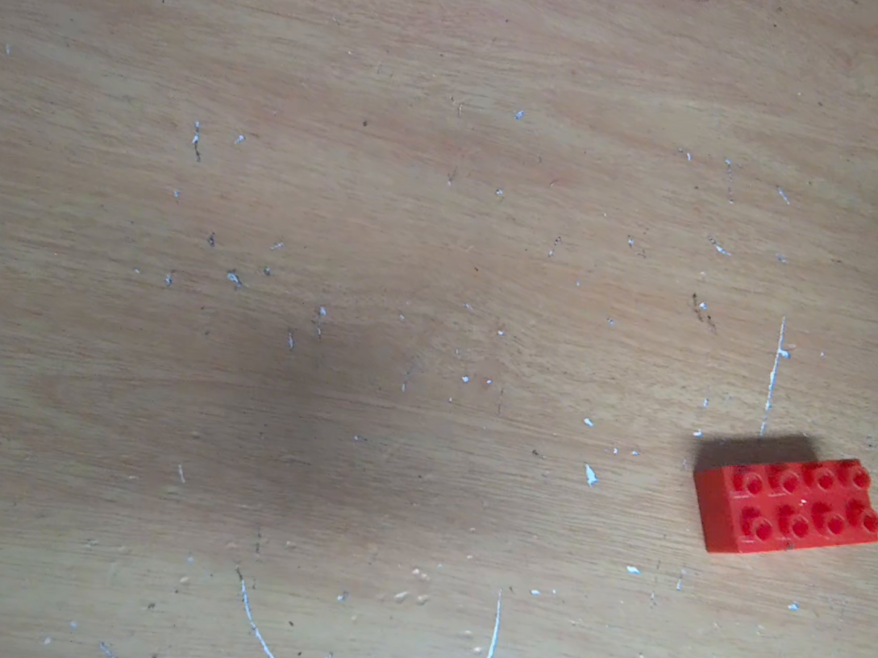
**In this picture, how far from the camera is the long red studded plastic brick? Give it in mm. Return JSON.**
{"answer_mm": 217}

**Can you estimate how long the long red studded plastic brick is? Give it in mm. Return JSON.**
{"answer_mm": 68}

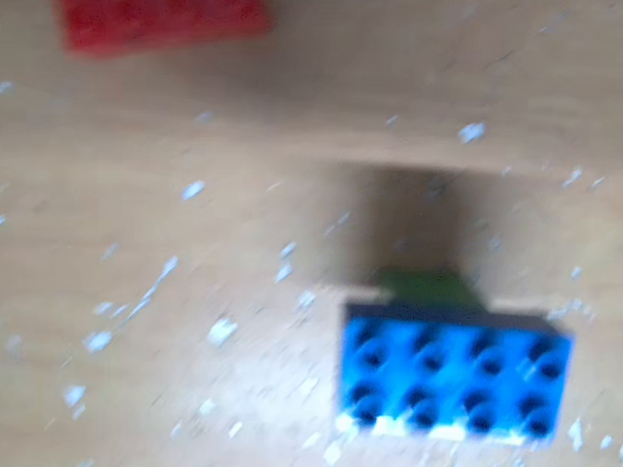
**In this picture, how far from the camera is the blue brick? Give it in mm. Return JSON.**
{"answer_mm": 134}

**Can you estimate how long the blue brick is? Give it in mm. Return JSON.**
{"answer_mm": 58}

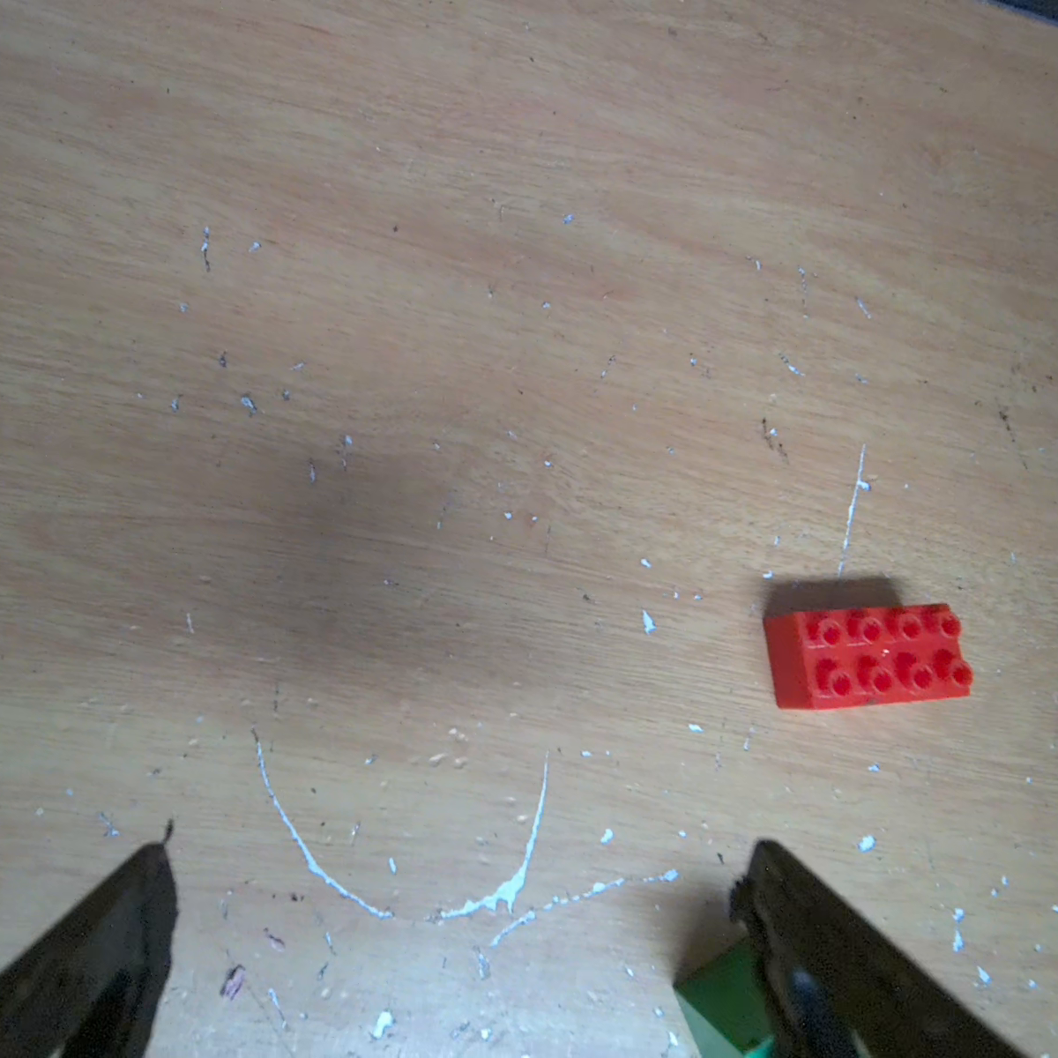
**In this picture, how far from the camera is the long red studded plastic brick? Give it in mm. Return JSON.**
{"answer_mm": 212}

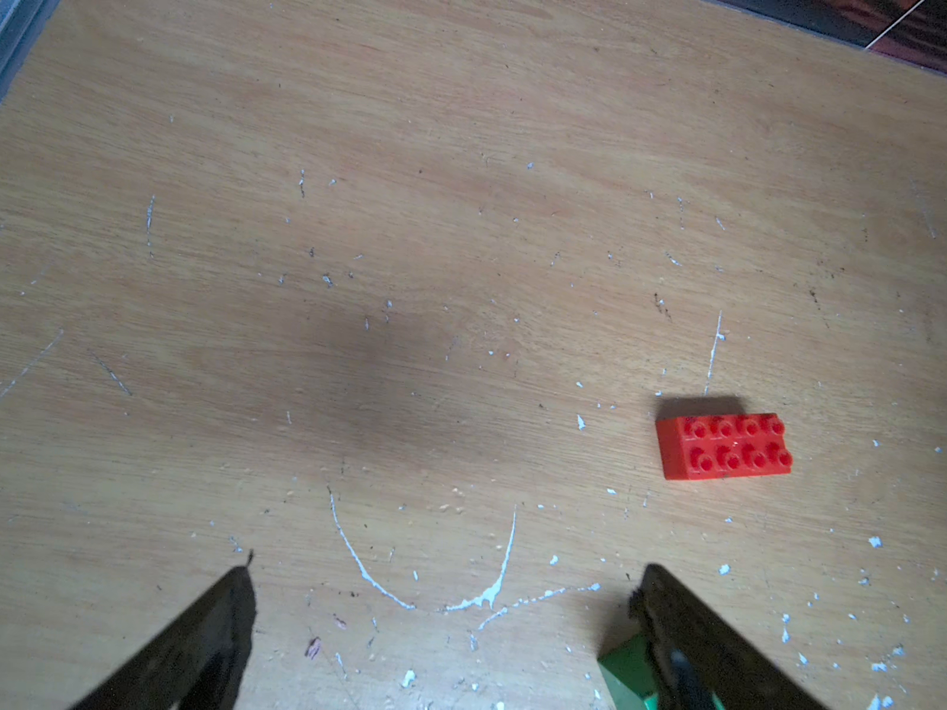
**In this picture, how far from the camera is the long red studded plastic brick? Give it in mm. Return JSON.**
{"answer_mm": 220}

